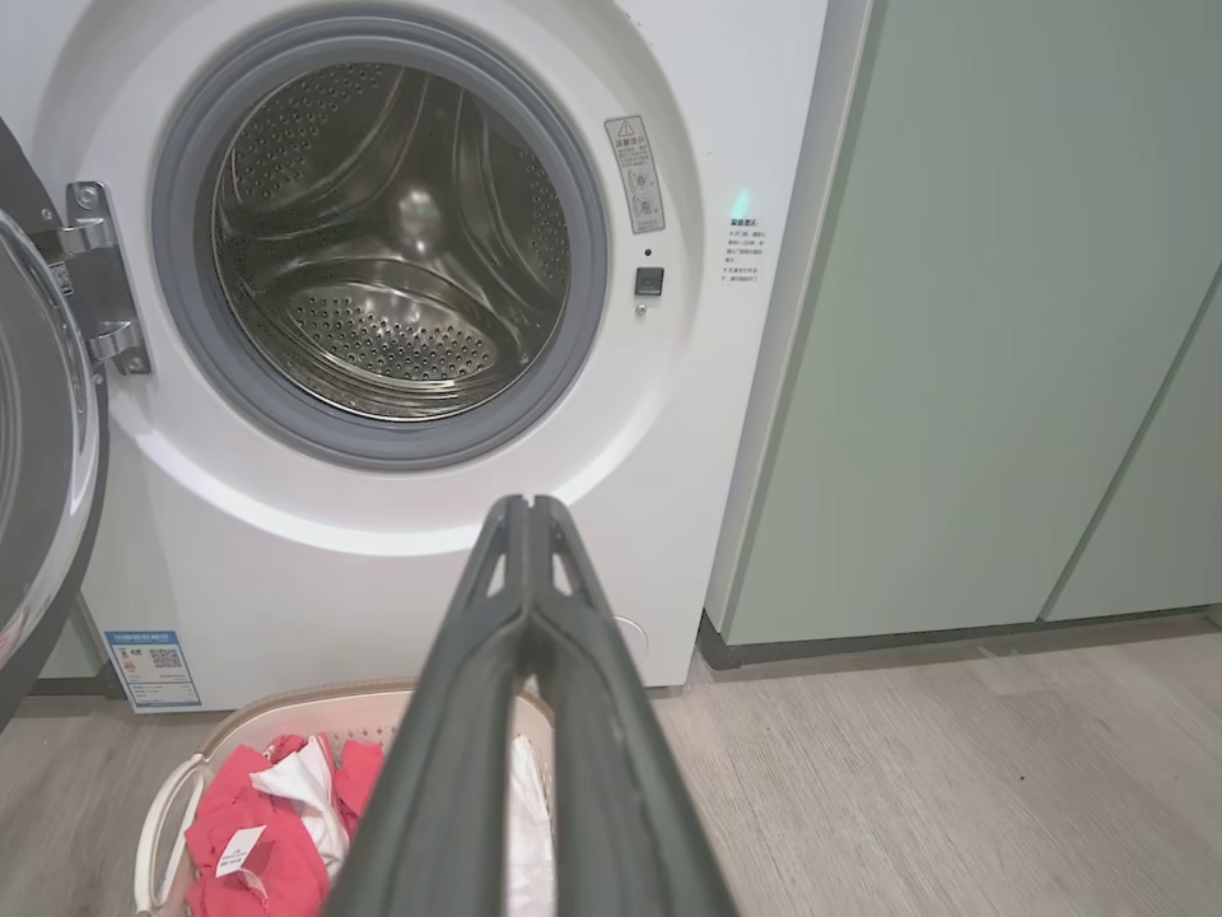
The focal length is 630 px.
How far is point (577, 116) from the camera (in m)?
0.443
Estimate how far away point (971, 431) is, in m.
0.602
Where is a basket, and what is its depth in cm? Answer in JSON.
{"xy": [355, 711], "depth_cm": 55.4}
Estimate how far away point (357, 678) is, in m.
0.656
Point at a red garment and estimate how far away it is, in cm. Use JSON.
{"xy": [288, 867], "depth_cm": 41.6}
